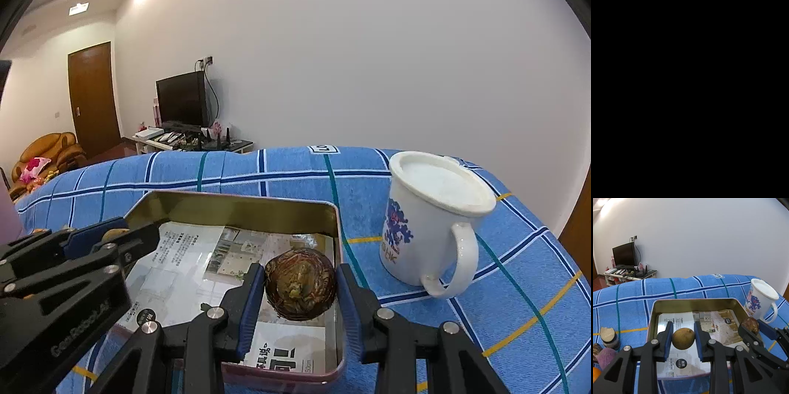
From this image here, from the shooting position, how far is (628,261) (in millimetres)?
1324

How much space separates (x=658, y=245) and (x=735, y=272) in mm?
1140

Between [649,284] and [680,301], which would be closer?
[680,301]

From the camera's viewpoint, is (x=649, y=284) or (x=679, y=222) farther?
(x=679, y=222)

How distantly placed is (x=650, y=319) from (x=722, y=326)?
6.33 inches

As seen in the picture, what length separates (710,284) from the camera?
263 millimetres

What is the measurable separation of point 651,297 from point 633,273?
133.9 centimetres

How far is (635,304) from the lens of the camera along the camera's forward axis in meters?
0.20

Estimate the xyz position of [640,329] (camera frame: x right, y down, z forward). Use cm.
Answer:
(-11.3, 7.5, 17.3)

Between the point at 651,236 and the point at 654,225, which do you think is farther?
the point at 651,236

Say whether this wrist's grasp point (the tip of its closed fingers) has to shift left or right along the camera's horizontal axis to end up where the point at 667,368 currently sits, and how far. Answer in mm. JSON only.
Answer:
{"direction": "left", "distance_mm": 26}

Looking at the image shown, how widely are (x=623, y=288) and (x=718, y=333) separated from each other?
26.3 cm

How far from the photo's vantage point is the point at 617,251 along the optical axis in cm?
126.3

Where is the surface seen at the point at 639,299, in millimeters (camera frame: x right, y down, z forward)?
(-126, 8, 203)

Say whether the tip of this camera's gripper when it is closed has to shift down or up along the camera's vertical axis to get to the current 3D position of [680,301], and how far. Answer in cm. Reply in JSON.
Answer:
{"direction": "up", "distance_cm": 3.1}

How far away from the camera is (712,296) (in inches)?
9.86

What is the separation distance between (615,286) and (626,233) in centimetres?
185.1

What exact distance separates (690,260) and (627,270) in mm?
1166

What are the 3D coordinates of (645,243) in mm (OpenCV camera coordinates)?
(-711, -874, 1196)

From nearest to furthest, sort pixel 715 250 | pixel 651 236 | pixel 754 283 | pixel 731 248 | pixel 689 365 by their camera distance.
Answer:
pixel 689 365, pixel 754 283, pixel 731 248, pixel 715 250, pixel 651 236

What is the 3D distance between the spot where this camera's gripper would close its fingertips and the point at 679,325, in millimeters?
72

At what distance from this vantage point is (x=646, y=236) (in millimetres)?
1129

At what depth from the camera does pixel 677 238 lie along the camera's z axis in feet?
3.43

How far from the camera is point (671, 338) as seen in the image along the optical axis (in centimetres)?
9.4

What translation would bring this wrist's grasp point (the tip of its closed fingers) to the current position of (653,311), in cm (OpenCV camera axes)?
(-6.2, -1.3, 3.7)

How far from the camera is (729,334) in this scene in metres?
0.18

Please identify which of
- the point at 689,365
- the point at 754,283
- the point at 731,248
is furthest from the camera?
the point at 731,248
